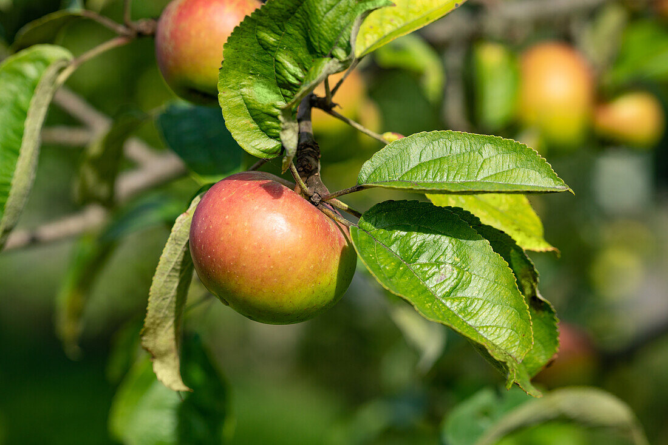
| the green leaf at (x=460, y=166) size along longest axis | 3 inches |
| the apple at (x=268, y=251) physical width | 3 inches |
